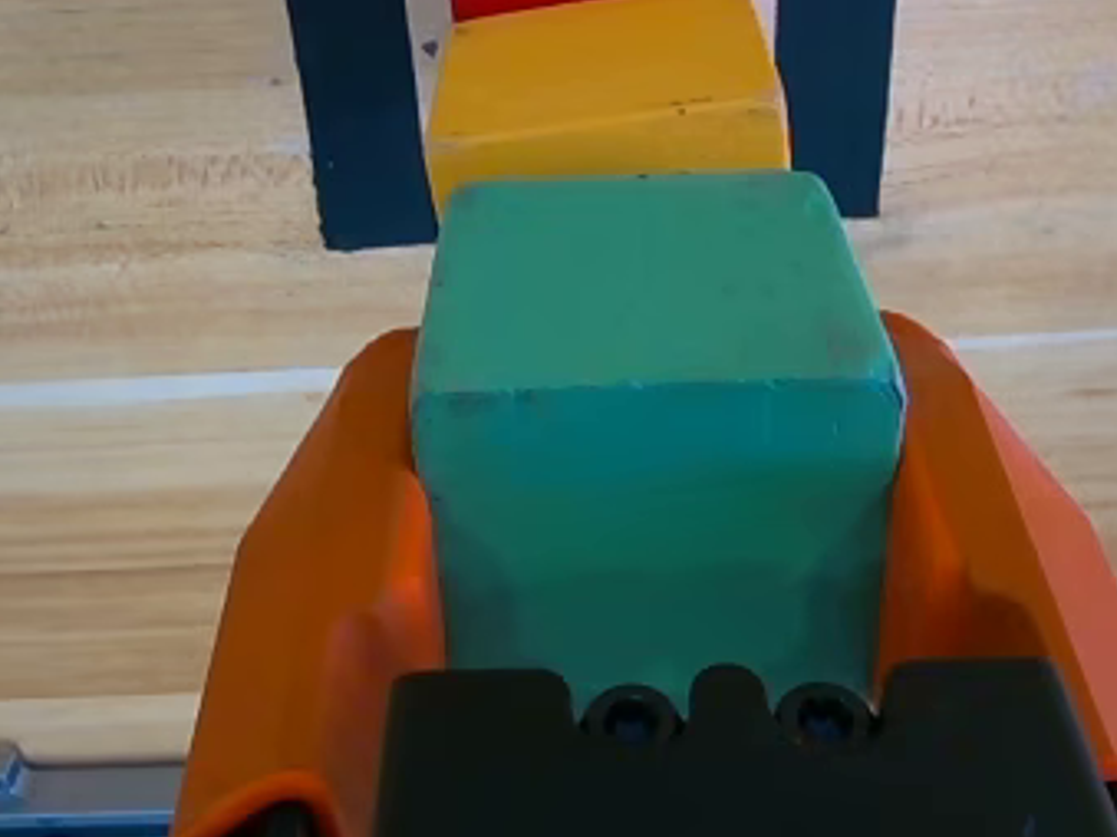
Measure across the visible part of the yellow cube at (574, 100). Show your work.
True size ≈ 4.0 cm
Edge pixels: (429, 124), (774, 67)
Size in the image = √((774 - 429)² + (124 - 67)²) = 350 px
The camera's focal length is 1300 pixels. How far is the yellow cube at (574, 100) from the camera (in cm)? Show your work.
Distance = focal length · true size / size in the image = 1300 · 4.0 / 350 = 14.9 cm
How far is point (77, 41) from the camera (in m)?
0.220
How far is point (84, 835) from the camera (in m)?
0.312
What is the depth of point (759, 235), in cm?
12.5
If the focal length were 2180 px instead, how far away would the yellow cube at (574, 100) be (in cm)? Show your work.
Distance = focal length · true size / size in the image = 2180 · 4.0 / 350 = 24.9 cm
